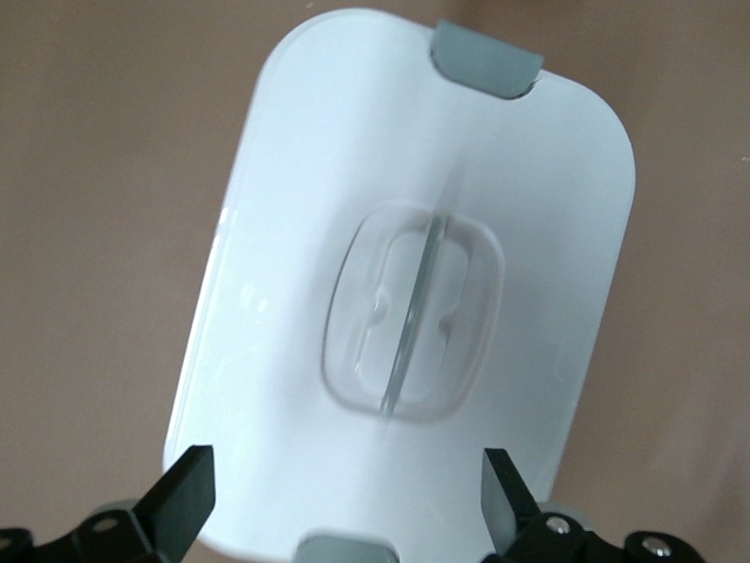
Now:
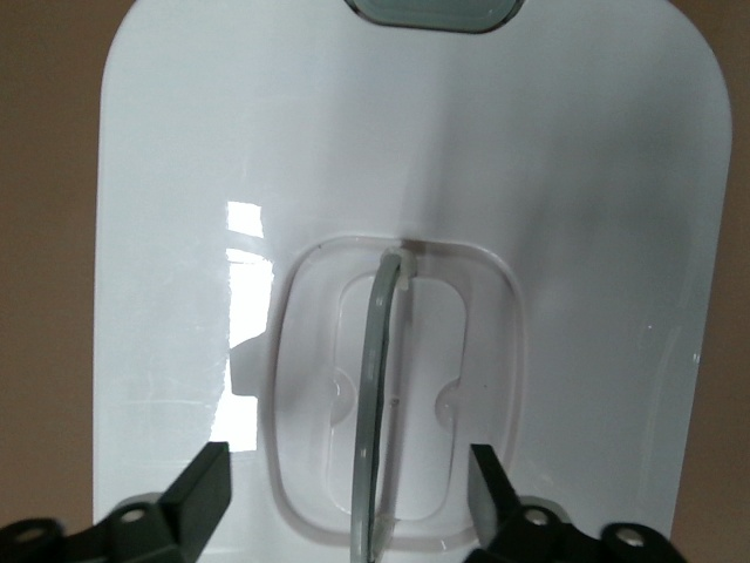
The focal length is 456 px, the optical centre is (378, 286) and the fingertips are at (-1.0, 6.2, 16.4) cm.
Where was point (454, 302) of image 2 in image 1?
[462, 259]
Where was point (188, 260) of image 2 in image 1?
[297, 201]
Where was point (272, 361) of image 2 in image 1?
[337, 275]
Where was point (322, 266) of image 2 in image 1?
[382, 221]
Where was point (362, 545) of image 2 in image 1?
[388, 405]
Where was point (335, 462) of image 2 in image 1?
[365, 355]
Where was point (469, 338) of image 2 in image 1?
[467, 285]
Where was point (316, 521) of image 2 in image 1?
[343, 392]
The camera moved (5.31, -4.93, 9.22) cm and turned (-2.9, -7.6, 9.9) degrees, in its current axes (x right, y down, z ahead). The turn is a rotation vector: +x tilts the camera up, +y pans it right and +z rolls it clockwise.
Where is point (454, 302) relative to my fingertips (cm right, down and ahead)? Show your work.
Same point in image 1: (462, 259)
Lens distortion: small
Corrected for the turn = (462, 259) rotated by (2.9, 7.6, -9.9) degrees = (519, 215)
Parallax in y = 215 − 302 = -87 px
Pixels from centre = 215 − 286 = -71 px
Depth = (focal length × move down − pixels from centre × move ahead) ÷ parallax = (456 × (-4.93) − (-71) × 9.22) ÷ (-87) = (-2248.08 − (-654.62)) ÷ (-87) = -1593.46 ÷ (-87) = 18.3 cm
Right of the camera = (x − centre x) × depth ÷ focal length = (454 − 378) × 18.3 ÷ 456 = 3.0 cm
Down from the camera = (y − centre y) × depth ÷ focal length = (302 − 286) × 18.3 ÷ 456 = 0.6 cm
From the fingertips = (right, down, depth) − fingertips = (3.0, 0.6, 18.3) − (-1.0, 6.2, 16.4) = (4.0, -5.6, 1.9) cm
Would closing now pinch that exact spot? no
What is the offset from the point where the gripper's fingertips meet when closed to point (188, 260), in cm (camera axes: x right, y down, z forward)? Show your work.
Same point in image 1: (297, 201)
Lens distortion: small
Corrected for the turn = (297, 201) rotated by (2.9, 7.6, -9.9) degrees = (342, 189)
Parallax in x = 342 − 188 = 154 px
Pixels from centre = 342 − 378 = -36 px
Depth = (focal length × move right − pixels from centre × move ahead) ÷ parallax = (456 × 5.31 − (-36) × 9.22) ÷ 154 = (2421.36 − (-331.92)) ÷ 154 = 2753.28 ÷ 154 = 17.9 cm
Right of the camera = (x − centre x) × depth ÷ focal length = (188 − 378) × 17.9 ÷ 456 = -7.5 cm
Down from the camera = (y − centre y) × depth ÷ focal length = (260 − 286) × 17.9 ÷ 456 = -1.0 cm
From the fingertips = (right, down, depth) − fingertips = (-7.5, -1.0, 17.9) − (-1.0, 6.2, 16.4) = (-6.5, -7.2, 1.5) cm
Would closing now pinch that exact spot? no
